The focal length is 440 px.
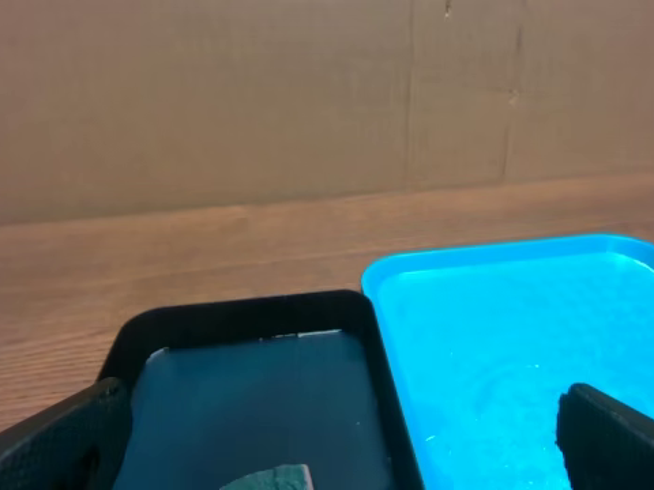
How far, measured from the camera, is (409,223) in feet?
1.77

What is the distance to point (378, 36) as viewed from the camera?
54.0 cm

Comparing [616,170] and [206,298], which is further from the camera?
[616,170]

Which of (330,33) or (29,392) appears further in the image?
(330,33)

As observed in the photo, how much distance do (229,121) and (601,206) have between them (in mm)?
492

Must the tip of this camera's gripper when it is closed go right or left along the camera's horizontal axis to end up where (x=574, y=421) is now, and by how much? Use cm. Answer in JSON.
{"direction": "right", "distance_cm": 4.7}

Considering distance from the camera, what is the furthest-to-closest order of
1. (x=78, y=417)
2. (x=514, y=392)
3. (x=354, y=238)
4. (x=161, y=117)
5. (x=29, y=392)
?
1. (x=161, y=117)
2. (x=354, y=238)
3. (x=29, y=392)
4. (x=514, y=392)
5. (x=78, y=417)

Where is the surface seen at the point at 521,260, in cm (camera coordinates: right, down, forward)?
(19.9, 1.6, 44.3)

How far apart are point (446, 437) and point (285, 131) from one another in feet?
1.42

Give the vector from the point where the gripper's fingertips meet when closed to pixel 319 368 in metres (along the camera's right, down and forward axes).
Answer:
(-0.008, 0.057, 0.234)

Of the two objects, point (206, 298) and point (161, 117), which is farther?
point (161, 117)

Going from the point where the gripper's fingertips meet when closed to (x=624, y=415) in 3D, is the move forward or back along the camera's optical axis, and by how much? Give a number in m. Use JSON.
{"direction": "back", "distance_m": 0.021}

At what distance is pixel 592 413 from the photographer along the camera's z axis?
8.2 cm

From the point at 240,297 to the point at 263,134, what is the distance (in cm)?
25.4

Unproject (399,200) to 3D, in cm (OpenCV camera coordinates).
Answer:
(10.0, -6.0, 60.2)

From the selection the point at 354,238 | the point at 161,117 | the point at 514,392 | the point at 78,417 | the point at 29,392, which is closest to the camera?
the point at 78,417

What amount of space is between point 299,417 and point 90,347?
0.20 meters

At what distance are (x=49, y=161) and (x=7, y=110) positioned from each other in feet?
0.23

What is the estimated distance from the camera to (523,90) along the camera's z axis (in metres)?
0.58

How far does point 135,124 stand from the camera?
1.866ft

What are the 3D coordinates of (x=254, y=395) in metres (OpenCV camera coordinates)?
(-0.050, 0.105, 0.312)

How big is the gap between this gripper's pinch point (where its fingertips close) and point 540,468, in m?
0.22

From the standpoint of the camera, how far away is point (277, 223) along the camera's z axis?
1.836 feet

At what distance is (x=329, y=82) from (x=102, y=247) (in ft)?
1.12

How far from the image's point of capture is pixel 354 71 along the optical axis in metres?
0.56

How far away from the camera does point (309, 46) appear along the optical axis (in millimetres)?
540

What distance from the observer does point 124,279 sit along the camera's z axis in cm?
46.7
